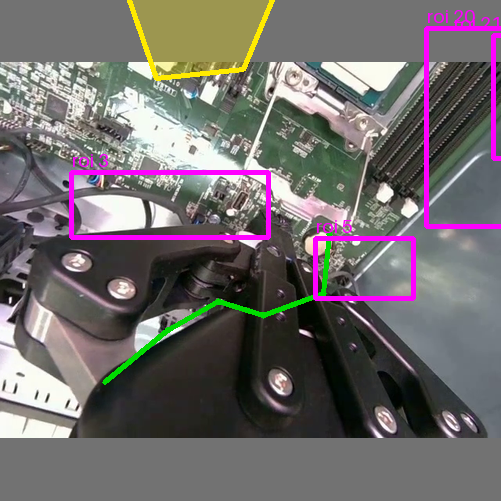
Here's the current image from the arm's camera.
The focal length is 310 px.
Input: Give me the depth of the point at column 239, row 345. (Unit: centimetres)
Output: 7.5
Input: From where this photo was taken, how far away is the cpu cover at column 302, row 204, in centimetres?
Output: 20.7
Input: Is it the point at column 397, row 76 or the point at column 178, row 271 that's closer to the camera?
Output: point at column 178, row 271
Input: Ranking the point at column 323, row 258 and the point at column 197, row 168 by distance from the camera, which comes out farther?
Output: point at column 323, row 258
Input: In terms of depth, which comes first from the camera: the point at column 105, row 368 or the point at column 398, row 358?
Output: point at column 105, row 368
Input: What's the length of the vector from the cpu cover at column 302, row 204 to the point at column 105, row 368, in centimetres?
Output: 16.8
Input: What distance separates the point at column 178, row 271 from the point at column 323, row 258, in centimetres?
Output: 15.2
